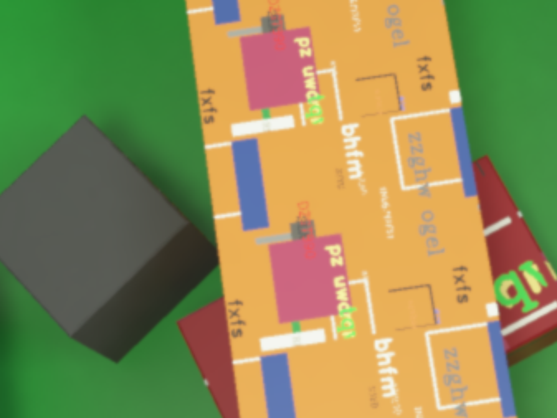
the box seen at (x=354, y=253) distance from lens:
0.42 meters
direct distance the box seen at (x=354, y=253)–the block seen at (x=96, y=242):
0.09 meters
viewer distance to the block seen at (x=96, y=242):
0.47 meters
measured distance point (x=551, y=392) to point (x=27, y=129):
0.19 meters
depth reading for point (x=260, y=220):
0.43 meters
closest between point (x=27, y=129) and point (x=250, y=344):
point (x=250, y=344)
